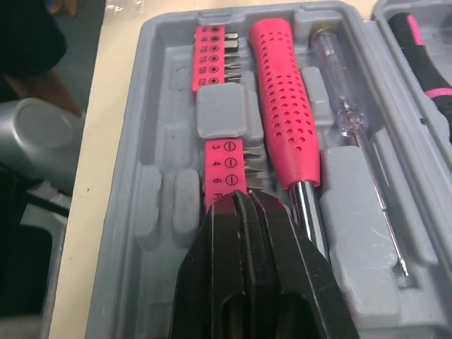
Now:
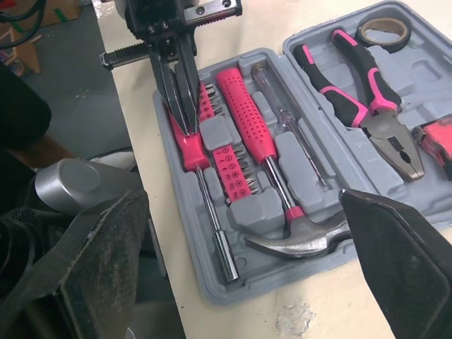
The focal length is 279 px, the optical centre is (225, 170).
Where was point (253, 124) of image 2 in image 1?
[293, 115]
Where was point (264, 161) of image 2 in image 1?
[294, 188]
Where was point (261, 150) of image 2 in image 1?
[295, 165]
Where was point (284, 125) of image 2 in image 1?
[344, 133]
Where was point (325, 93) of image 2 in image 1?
[435, 98]
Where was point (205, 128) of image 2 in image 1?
[204, 97]
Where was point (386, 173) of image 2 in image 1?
out of view
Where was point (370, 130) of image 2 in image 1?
out of view
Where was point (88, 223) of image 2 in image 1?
on the gripper
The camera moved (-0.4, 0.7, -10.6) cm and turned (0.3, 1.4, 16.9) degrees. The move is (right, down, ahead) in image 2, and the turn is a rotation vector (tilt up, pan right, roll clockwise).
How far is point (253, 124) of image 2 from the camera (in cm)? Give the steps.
Same point in image 1: (293, 115)
Lens distortion: small
Corrected for the turn = (293, 115) rotated by (-0.3, -1.4, -16.9) degrees = (267, 100)
Disparity in y = 100 - 124 = -24 px
Pixels from centre = 100 - 170 = -70 px
Depth = (focal length · move down - pixels from centre · move ahead) / disparity = (279 · 0.7 - (-70) · (-10.6)) / (-24) = (195.3 - 742) / (-24) = -546.7 / (-24) = 22.8 cm
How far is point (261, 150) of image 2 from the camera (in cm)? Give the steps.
Same point in image 1: (295, 165)
Lens distortion: small
Corrected for the turn = (295, 165) rotated by (-0.3, -1.4, -16.9) degrees = (284, 147)
Disparity in x = 284 - 261 = 23 px
Pixels from centre = 284 - 225 = 59 px
Depth = (focal length · move right - pixels from centre · move ahead) / disparity = (279 · (-0.4) - 59 · (-10.6)) / 23 = (-111.6 - (-625.4)) / 23 = 513.8 / 23 = 22.3 cm
